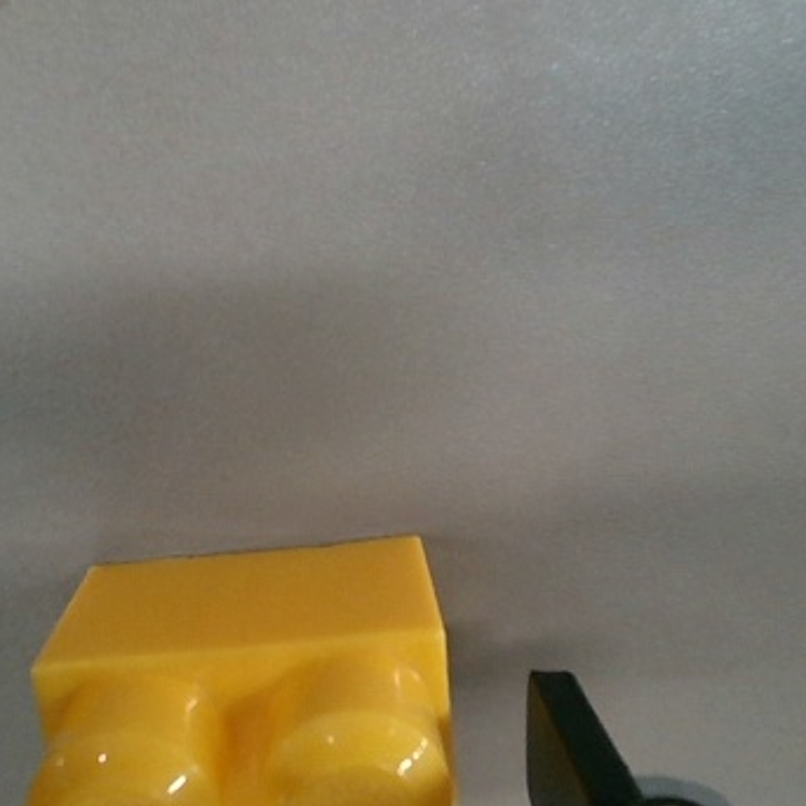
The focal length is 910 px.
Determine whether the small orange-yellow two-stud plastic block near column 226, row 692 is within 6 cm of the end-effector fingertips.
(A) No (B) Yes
B
